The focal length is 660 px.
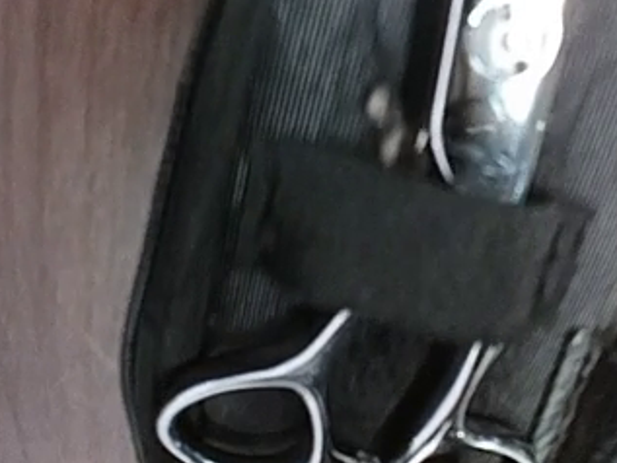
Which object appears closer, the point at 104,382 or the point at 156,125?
the point at 156,125

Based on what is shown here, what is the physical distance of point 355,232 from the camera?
0.07 meters

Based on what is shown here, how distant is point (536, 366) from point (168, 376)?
2.00 inches

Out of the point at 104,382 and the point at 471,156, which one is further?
the point at 104,382

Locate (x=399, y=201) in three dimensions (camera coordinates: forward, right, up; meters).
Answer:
(0.069, 0.010, 0.003)

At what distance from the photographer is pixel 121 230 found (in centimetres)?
9.2

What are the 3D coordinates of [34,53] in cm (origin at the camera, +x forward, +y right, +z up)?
(8.1, -3.8, 2.3)

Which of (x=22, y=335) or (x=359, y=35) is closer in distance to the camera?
(x=359, y=35)

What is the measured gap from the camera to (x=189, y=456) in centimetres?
9.4

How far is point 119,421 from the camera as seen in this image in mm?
112

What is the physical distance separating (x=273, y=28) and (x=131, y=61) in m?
0.02

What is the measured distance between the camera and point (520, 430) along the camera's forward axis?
9.0cm

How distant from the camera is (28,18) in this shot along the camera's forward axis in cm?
7.9

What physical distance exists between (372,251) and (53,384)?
70mm

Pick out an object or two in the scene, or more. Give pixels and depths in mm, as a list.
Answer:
- flat elastic strap (417, 249): 71 mm

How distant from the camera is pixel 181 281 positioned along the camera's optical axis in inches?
3.29

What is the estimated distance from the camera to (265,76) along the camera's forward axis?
71mm
